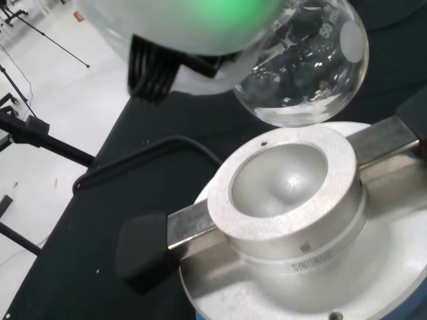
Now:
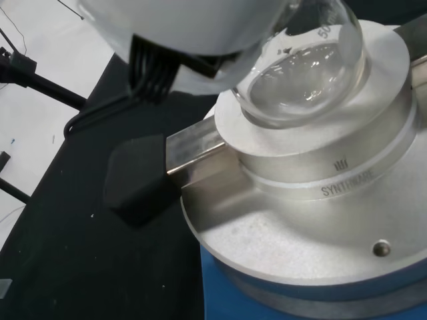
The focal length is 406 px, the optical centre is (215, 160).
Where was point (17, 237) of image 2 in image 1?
[27, 290]
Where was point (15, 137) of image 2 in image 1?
[18, 180]
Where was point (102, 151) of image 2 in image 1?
[108, 208]
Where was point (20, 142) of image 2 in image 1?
[23, 185]
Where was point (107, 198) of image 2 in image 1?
[118, 269]
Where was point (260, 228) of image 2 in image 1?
[243, 297]
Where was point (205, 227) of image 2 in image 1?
[199, 294]
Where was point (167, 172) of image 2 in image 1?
[168, 247]
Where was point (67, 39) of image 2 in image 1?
[72, 85]
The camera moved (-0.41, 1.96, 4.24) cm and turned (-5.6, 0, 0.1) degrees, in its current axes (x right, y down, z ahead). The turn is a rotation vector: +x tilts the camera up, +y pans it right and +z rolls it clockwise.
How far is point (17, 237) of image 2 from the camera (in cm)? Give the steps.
Same point in image 1: (27, 290)
Lens distortion: small
Without the rotation = (27, 290) rotated by (5.6, 0, -0.1) degrees = (32, 248)
Parallax in x = 32 - 17 = 15 px
Pixels from centre = 32 - 215 = -183 px
Depth = (focal length * move right - pixels from centre * move ahead) / parallax = (406 * (-0.41) - (-183) * 4.24) / 15 = (-166.46 - (-775.92)) / 15 = 609.46 / 15 = 40.6 cm
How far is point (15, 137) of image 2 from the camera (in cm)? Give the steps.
Same point in image 1: (18, 180)
Lens distortion: small
Without the rotation = (18, 180) rotated by (5.6, 0, -0.1) degrees = (18, 141)
Parallax in y = 141 - 137 = 4 px, too small to triangulate
Depth by eye ~ 229.6 cm
